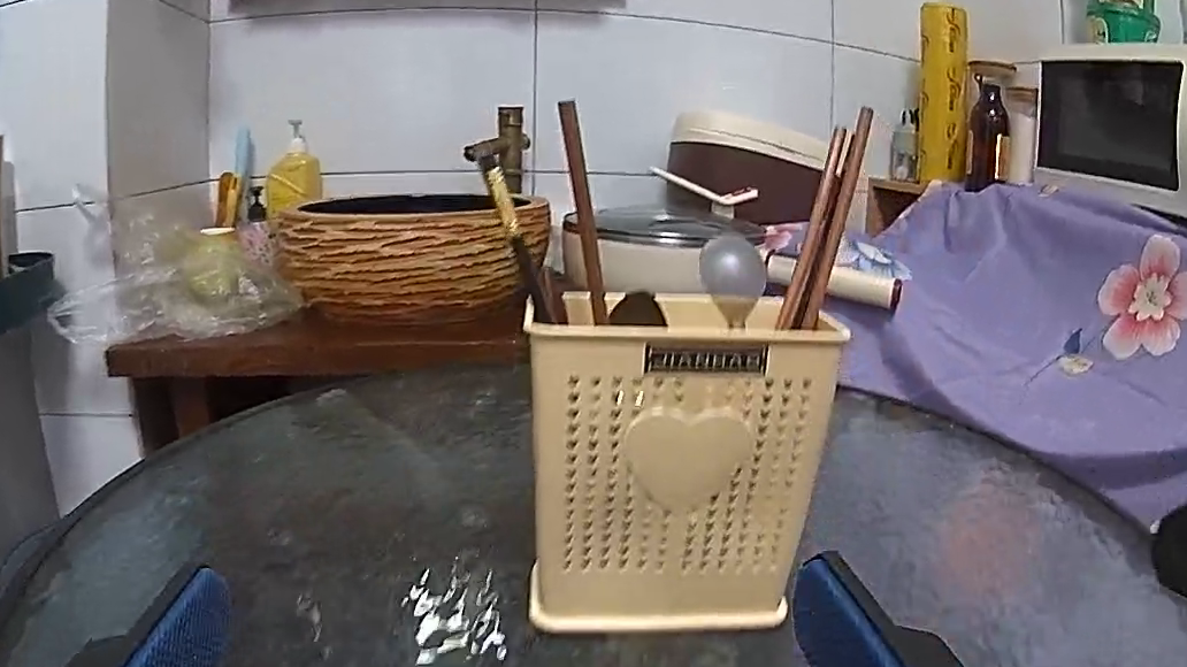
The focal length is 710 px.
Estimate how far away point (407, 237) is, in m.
0.814
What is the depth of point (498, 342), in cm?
82.1
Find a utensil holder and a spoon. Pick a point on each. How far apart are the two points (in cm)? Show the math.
Utensil holder: at (686, 461), depth ≈ 29.9 cm
Spoon: at (729, 270), depth ≈ 34.2 cm
Difference across the image ≈ 9.5 cm
Depth difference = 34.2 − 29.9 = 4.3 cm
Distance = √(difference across the image² + depth difference²) = √(9.5² + 4.3²) = 10.4 cm
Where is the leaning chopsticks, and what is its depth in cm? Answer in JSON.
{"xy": [824, 213], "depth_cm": 33.4}
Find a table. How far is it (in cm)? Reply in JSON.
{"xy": [309, 507], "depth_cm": 45.2}
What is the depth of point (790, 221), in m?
1.042
